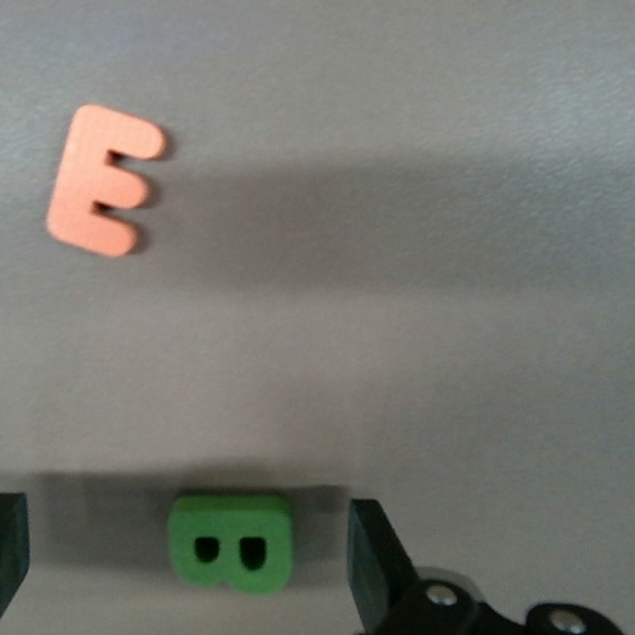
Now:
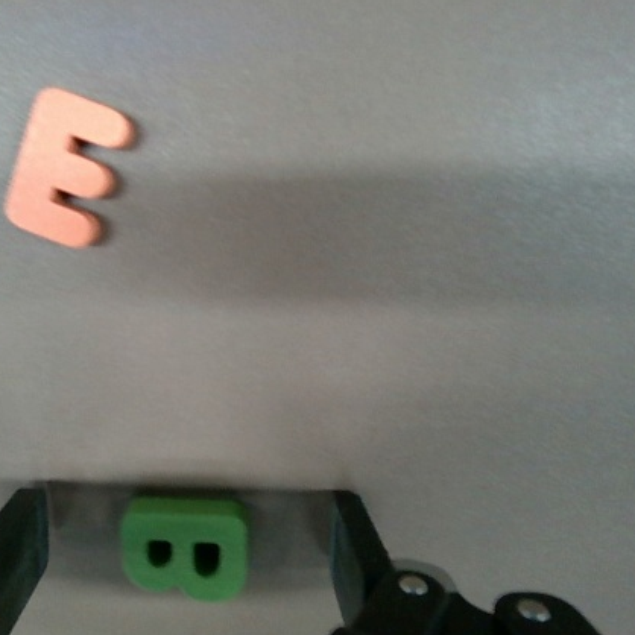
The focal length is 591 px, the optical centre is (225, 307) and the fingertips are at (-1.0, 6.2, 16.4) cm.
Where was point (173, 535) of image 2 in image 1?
[220, 531]
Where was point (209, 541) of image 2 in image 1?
[256, 535]
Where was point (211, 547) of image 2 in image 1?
[258, 541]
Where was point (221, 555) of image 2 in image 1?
[267, 548]
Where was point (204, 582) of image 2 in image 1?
[251, 576]
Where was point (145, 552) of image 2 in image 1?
[192, 548]
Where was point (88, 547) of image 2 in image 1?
[136, 546]
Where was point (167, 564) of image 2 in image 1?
[215, 559]
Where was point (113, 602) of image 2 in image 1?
[159, 599]
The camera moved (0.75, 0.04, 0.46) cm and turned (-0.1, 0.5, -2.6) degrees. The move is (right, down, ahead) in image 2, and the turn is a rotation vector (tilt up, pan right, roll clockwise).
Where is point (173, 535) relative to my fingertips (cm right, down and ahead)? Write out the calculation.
Match in image 1: (220, 531)
Lens distortion: small
Without the rotation = (220, 531) rotated by (0.1, -0.5, 2.6) degrees = (205, 529)
Parallax in x = 205 - 173 = 32 px
Pixels from centre = 205 - 225 = -20 px
Depth = (focal length * move right - pixels from centre * move ahead) / parallax = (591 * 0.75 - (-20) * 0.46) / 32 = (443.25 - (-9.2)) / 32 = 452.45 / 32 = 14.1 cm
Right of the camera = (x - centre x) * depth / focal length = (173 - 225) * 14.1 / 591 = -1.2 cm
Down from the camera = (y - centre y) * depth / focal length = (535 - 307) * 14.1 / 591 = 5.4 cm
Offset = (right, down, depth) - fingertips = (-1.2, 5.4, 14.1) - (-1.0, 6.2, 16.4) = (-0.2, -0.8, -2.3) cm
Between the fingers? yes
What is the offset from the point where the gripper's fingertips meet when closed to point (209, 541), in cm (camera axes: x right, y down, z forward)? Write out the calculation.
Match in image 1: (256, 535)
Lens distortion: small
Without the rotation = (256, 535) rotated by (0.1, -0.5, 2.6) degrees = (240, 535)
Parallax in x = 240 - 209 = 31 px
Pixels from centre = 240 - 225 = 15 px
Depth = (focal length * move right - pixels from centre * move ahead) / parallax = (591 * 0.75 - 15 * 0.46) / 31 = (443.25 - 6.9) / 31 = 436.35 / 31 = 14.1 cm
Right of the camera = (x - centre x) * depth / focal length = (209 - 225) * 14.1 / 591 = -0.4 cm
Down from the camera = (y - centre y) * depth / focal length = (541 - 307) * 14.1 / 591 = 5.6 cm
Offset = (right, down, depth) - fingertips = (-0.4, 5.6, 14.1) - (-1.0, 6.2, 16.4) = (0.6, -0.6, -2.3) cm
Between the fingers? yes
